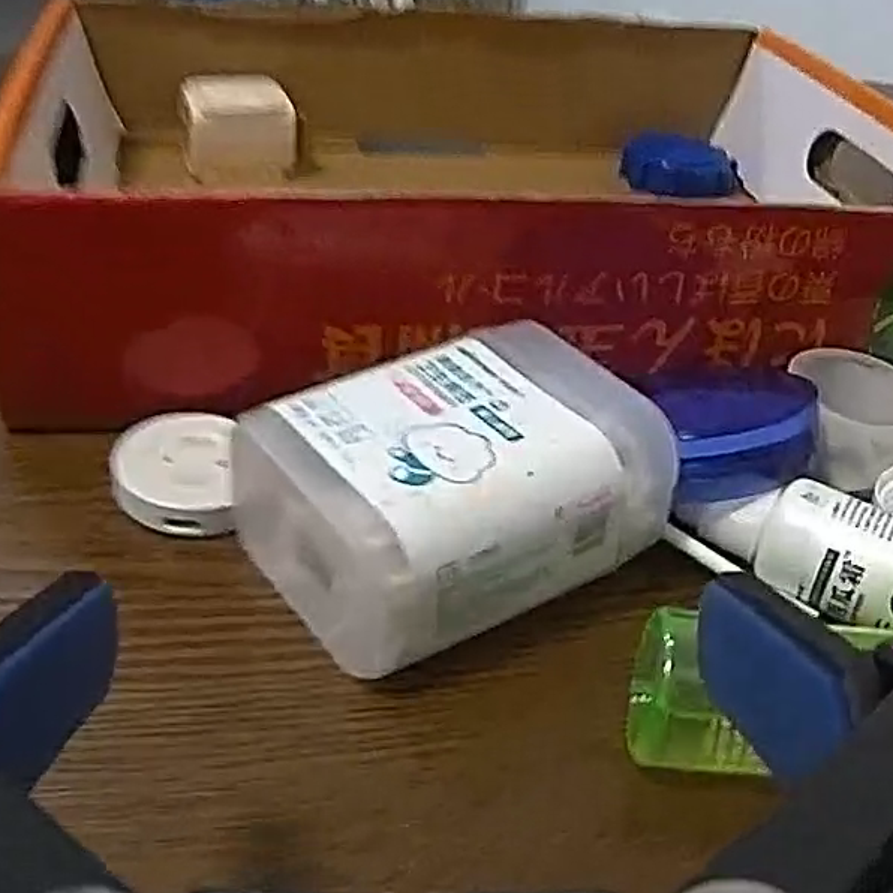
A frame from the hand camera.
Point to a red cardboard box.
(510, 303)
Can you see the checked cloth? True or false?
False
Is there a blue cap in this image? True or false?
True
How far back from the lens is the wooden block in millimetres? Reply in plain English.
Roughly 447 mm from the viewpoint.
